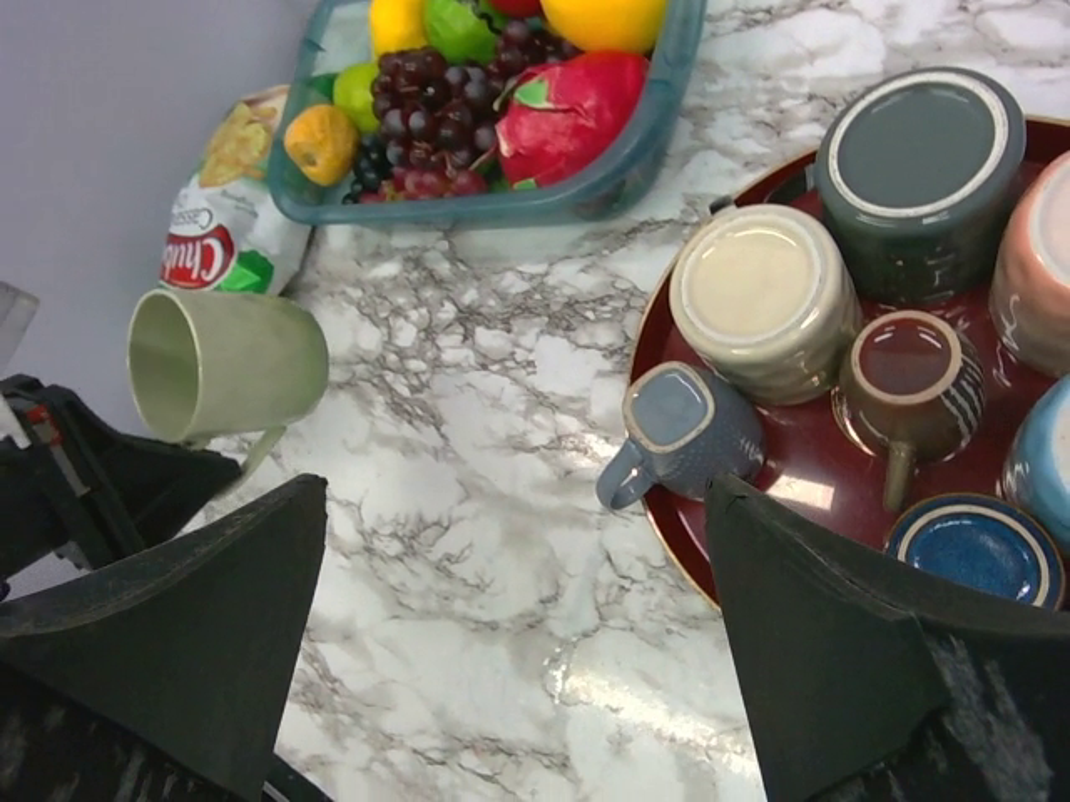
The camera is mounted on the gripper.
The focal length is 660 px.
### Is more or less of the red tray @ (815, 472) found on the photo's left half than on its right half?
Less

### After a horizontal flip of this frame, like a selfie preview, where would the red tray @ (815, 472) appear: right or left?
Left

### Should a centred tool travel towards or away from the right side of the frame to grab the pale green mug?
Away from

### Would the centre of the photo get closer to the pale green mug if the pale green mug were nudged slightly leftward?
No

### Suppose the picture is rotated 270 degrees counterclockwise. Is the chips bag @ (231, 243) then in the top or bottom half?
Top

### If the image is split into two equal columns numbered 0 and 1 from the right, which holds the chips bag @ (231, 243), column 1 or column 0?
Column 1

